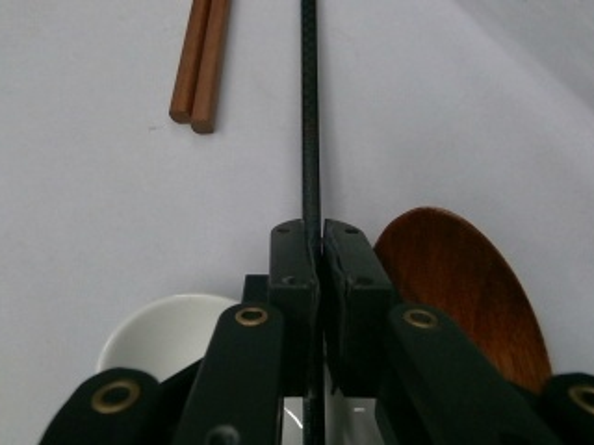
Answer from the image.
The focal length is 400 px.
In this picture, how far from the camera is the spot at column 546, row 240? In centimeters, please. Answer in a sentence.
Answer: Along the camera's viewing axis, the spot at column 546, row 240 is 11.7 cm out.
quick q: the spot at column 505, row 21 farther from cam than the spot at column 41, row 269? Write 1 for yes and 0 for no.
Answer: 1
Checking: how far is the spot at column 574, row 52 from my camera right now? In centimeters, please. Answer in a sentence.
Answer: Relative to the camera, the spot at column 574, row 52 sits at a depth of 14.1 cm.
